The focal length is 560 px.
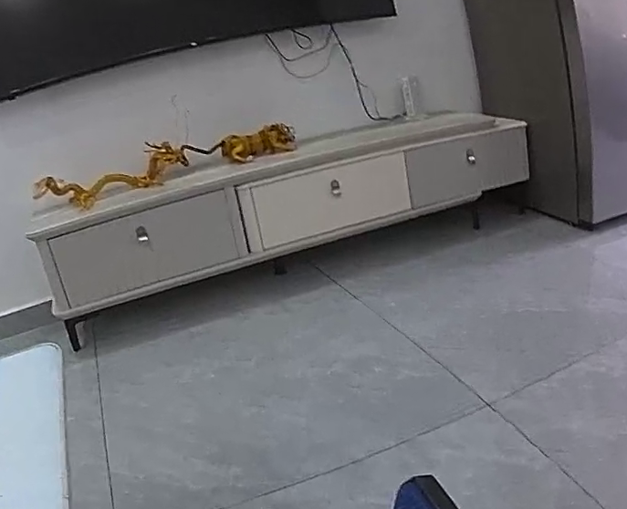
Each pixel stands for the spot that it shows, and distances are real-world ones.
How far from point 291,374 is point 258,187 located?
2.094 feet

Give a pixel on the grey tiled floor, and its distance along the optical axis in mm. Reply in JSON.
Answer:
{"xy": [514, 405], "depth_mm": 1126}

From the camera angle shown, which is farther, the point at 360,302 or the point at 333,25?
the point at 333,25

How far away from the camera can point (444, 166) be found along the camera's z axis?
198.0 cm

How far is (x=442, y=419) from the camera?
3.682 ft

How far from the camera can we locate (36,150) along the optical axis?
1691 millimetres

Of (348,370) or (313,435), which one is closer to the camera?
(313,435)

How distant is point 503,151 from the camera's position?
206.5 cm

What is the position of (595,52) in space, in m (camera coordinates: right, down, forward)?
(1.030, -0.726, 1.729)

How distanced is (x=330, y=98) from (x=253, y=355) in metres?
1.061

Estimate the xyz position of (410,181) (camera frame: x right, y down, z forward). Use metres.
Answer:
(0.342, -0.254, 1.942)

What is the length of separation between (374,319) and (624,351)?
2.300ft

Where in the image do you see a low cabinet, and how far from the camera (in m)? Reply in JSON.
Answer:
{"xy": [286, 213], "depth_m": 1.801}

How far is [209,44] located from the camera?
5.844 feet

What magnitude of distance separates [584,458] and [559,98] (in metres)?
1.386

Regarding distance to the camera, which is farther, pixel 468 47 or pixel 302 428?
pixel 468 47

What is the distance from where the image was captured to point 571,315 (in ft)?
4.724

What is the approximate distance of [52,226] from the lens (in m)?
1.509

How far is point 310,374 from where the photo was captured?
1.351 meters
